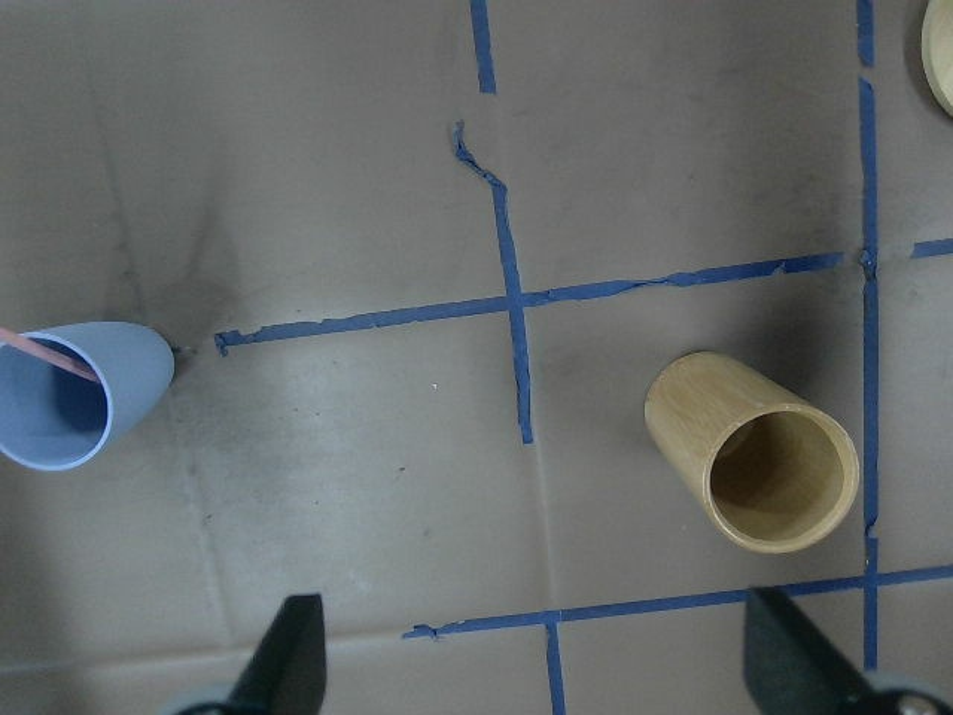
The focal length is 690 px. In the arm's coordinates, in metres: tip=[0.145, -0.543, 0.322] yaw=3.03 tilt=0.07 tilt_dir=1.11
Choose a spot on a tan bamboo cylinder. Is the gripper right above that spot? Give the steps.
Tan bamboo cylinder: pixel (758, 462)
Going straight down, the gripper lands at: (509, 370)
Gap right in the picture ≈ 0.160 m
Gap up in the picture ≈ -0.057 m
Picture right, in the arm's axes = (cos(yaw), sin(yaw)) = (cos(3.03), sin(3.03)) = (-0.994, 0.111)
Picture up, in the arm's axes = (-sin(yaw), cos(yaw)) = (-0.111, -0.994)
Move = gap right × picture right + gap up × picture up = 0.160 × (-0.994, 0.111) + (-0.057) × (-0.111, -0.994) = (-0.153, 0.074) m
New position = tip + move = (0.145, -0.543) + (-0.153, 0.074) = (-0.008, -0.469) m
Distance to move = √((-0.153)² + 0.074²) = 0.170 m
Lined up (within 0.02 m)? 0.170 ≥ 0.02, so no
